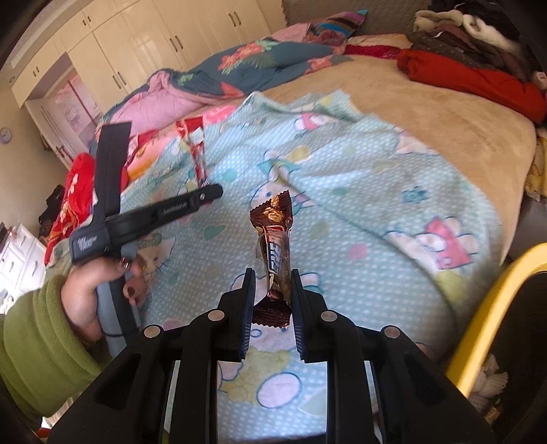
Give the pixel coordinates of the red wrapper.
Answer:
[196, 150]

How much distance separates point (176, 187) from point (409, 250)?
0.352 m

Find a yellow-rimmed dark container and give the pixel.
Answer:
[485,307]

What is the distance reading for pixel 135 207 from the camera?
0.371 m

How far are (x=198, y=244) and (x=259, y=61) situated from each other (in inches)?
30.38

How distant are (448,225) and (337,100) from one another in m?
0.279

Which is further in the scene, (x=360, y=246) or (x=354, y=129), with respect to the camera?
(x=354, y=129)

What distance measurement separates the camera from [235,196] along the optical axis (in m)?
0.275

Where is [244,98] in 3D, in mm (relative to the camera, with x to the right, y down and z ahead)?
(-106, -474, 689)

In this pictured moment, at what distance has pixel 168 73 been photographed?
2.849ft

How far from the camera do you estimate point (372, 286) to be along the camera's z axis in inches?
5.56

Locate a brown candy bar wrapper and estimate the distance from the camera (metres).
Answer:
(274, 239), 0.126 metres

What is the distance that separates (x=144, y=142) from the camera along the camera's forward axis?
50.5 centimetres

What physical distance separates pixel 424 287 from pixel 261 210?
135mm

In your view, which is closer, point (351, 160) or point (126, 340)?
point (126, 340)

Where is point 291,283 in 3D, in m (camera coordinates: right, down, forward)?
(0.011, 0.033, 0.114)

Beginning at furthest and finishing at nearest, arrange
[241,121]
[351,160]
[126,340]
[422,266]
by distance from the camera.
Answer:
[241,121]
[351,160]
[126,340]
[422,266]

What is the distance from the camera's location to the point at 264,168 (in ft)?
0.889

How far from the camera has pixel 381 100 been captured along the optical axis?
0.348m

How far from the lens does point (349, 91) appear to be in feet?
1.424
